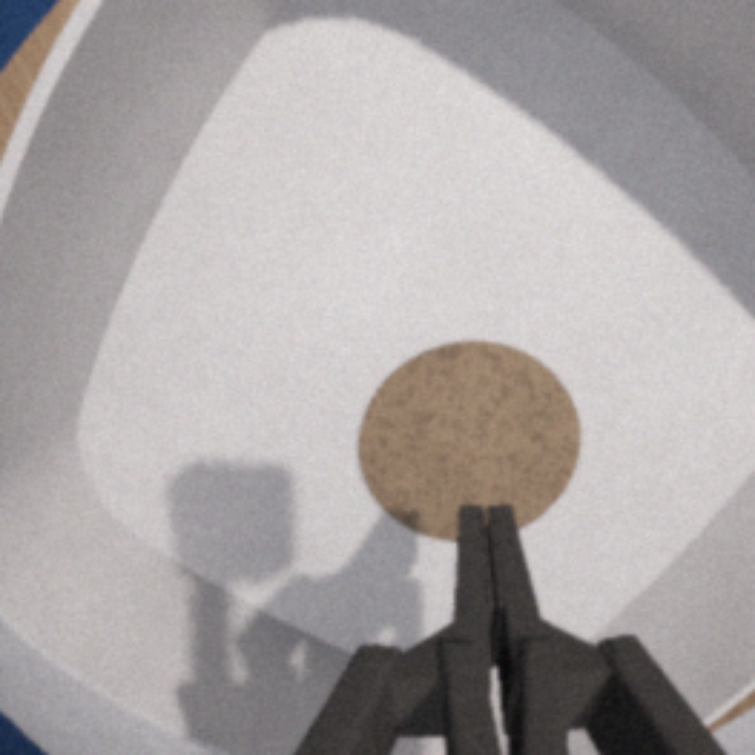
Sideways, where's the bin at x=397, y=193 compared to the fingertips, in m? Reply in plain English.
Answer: The horizontal offset in the image from the tool tip to the bin at x=397, y=193 is 0.027 m to the left.
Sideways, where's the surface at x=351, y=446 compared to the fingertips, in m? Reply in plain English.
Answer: The horizontal offset in the image from the tool tip to the surface at x=351, y=446 is 0.047 m to the left.
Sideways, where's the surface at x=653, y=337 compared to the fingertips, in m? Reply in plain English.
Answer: The horizontal offset in the image from the tool tip to the surface at x=653, y=337 is 0.073 m to the right.
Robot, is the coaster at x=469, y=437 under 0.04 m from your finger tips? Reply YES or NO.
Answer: NO
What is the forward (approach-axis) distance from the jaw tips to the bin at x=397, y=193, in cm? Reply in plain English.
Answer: The approach-axis offset between the TCP and the bin at x=397, y=193 is 7.7 cm.
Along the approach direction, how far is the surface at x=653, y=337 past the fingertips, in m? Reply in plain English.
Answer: Along the gripper's pointing direction, the surface at x=653, y=337 lies ahead of the fingertips by 0.078 m.
